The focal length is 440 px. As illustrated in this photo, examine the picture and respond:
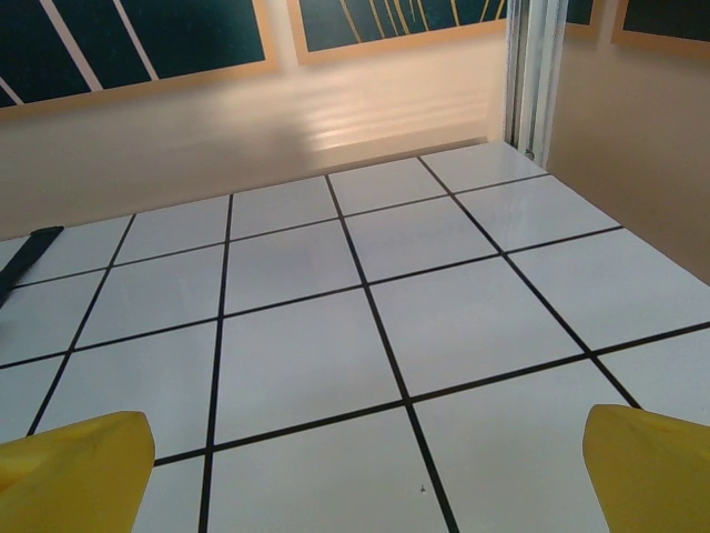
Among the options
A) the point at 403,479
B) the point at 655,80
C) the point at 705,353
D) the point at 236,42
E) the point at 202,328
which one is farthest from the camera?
the point at 236,42

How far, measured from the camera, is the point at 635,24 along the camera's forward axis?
1.144 ft

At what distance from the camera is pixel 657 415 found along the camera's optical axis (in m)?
0.082

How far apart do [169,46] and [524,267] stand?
14.71 inches

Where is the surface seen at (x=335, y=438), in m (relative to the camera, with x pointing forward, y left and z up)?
(0.209, 0.009, -0.080)

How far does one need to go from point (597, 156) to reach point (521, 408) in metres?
0.304

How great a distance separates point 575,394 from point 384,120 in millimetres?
360

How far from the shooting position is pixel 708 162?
0.303m

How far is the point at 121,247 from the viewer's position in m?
0.392

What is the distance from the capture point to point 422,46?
45.0cm

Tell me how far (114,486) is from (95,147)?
45.3cm

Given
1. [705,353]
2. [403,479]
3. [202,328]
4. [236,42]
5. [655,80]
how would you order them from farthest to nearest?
[236,42] > [655,80] > [202,328] > [705,353] > [403,479]

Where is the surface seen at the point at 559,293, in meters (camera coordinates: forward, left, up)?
(0.271, -0.127, -0.014)

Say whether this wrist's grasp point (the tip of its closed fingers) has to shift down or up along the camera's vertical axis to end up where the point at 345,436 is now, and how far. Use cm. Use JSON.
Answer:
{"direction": "down", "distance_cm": 4.5}

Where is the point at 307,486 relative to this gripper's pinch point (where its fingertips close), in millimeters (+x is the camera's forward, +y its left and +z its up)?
(98, 23, -60)

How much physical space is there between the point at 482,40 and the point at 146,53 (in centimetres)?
33.5

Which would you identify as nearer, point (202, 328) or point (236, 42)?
point (202, 328)

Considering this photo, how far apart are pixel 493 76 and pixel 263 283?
1.148ft

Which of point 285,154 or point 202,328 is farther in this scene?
point 285,154

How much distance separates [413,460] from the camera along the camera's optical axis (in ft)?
0.640

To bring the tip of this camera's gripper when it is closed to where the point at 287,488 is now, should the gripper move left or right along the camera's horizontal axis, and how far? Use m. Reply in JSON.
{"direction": "left", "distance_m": 0.032}

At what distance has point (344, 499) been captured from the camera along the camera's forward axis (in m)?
0.185

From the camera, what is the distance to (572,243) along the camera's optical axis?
12.22 inches

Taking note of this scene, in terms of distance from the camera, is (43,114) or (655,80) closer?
(655,80)

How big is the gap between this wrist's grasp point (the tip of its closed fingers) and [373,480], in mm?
113

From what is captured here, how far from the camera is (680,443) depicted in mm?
71

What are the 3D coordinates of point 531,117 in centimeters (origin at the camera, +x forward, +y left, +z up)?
(48.3, -19.6, 17.0)
